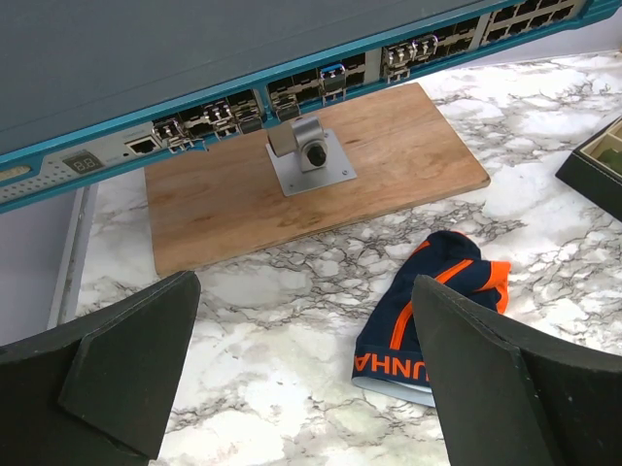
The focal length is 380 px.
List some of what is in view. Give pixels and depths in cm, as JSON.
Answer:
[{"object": "underwear", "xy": [384, 316], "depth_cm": 38.0}]

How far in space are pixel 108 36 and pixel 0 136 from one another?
0.09 metres

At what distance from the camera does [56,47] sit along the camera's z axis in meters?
0.23

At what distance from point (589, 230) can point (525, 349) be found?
19.81 inches

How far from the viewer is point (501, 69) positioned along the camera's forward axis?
0.66m

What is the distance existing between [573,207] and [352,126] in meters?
0.32

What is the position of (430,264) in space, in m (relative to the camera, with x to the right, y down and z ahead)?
(0.128, 0.030, 0.418)

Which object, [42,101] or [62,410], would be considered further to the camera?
[42,101]

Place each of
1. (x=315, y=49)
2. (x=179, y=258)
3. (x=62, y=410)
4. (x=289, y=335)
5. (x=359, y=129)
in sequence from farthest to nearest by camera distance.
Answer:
(x=359, y=129) → (x=179, y=258) → (x=289, y=335) → (x=315, y=49) → (x=62, y=410)

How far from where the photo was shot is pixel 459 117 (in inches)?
23.17

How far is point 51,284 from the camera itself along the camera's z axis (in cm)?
47.0

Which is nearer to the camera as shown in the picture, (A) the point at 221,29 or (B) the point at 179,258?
(A) the point at 221,29

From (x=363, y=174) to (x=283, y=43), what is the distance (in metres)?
0.31

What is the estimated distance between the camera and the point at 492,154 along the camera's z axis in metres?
0.55

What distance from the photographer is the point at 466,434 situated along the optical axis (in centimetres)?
9.1

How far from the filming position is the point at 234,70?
208mm

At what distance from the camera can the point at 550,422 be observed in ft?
0.20

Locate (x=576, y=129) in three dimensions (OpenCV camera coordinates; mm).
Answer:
(399, -164, 570)
